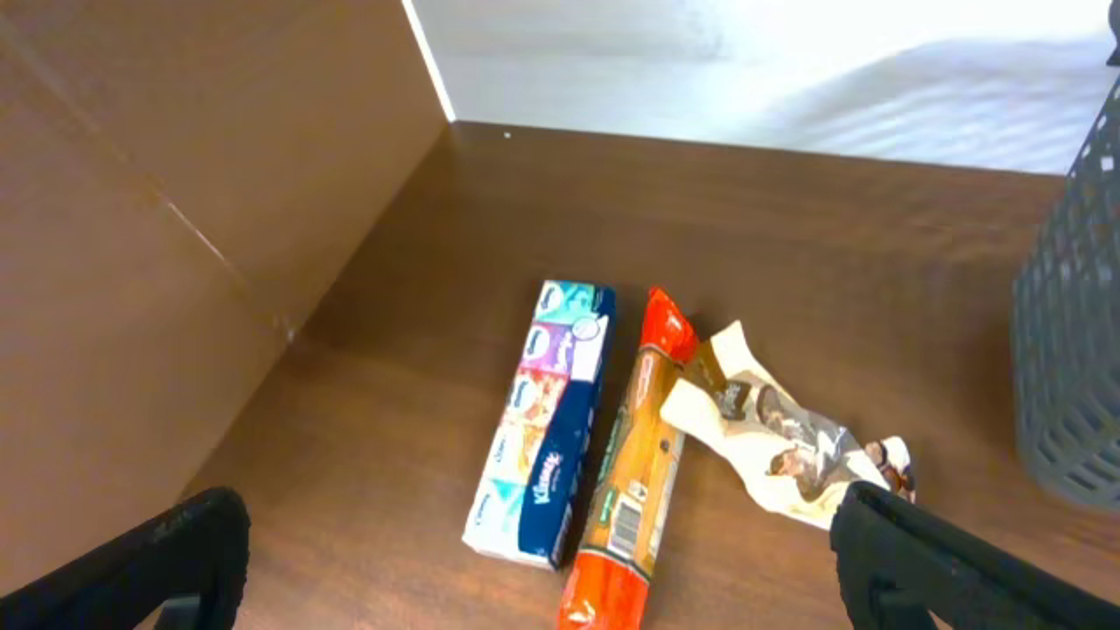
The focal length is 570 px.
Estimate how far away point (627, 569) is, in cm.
41.7
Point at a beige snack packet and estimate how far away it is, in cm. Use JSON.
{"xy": [795, 454], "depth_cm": 45.4}
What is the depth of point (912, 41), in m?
0.57
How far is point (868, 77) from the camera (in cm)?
61.2
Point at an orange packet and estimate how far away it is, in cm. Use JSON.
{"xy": [608, 580], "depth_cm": 40.7}
